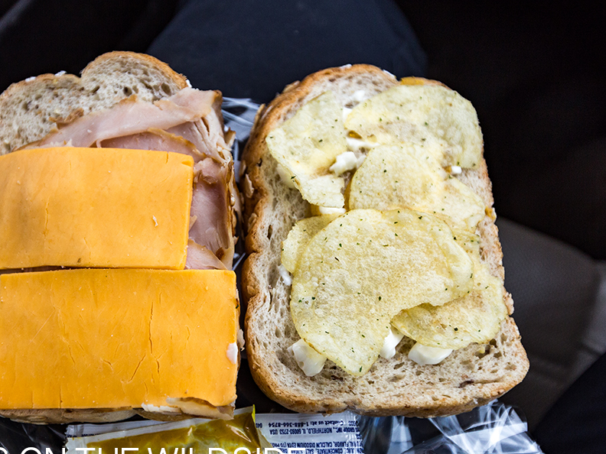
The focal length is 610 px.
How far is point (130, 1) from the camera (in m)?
0.326
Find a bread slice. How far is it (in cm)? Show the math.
Position in the image: (21, 131)
Edges: (0, 415), (95, 59)
Apparent size = sqrt((95 - 0)^2 + (415 - 59)^2) = 368 px
True size: about 14.8 cm
Depth = focal length * true size / apparent size = 610 * 14.8 / 368 = 24.5 cm
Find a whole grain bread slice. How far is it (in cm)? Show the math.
Position in the image: (272, 292)
Edges: (259, 114), (427, 416)
Apparent size = sqrt((427 - 259)^2 + (416 - 114)^2) = 346 px
True size: about 13.1 cm
Depth = focal length * true size / apparent size = 610 * 13.1 / 346 = 23.1 cm
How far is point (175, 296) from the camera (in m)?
0.202
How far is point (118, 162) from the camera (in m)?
0.209
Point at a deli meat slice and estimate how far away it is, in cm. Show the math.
Position in the image: (174, 136)
Edges: (112, 107), (231, 205)
Apparent size = sqrt((231 - 112)^2 + (205 - 107)^2) = 154 px
True size: about 5.7 cm
Depth = focal length * true size / apparent size = 610 * 5.7 / 154 = 22.6 cm
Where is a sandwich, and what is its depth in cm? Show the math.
Position in the image: (100, 253)
Edges: (72, 421), (131, 55)
Apparent size = sqrt((131 - 72)^2 + (421 - 55)^2) = 371 px
True size: about 12.5 cm
Depth = focal length * true size / apparent size = 610 * 12.5 / 371 = 20.6 cm
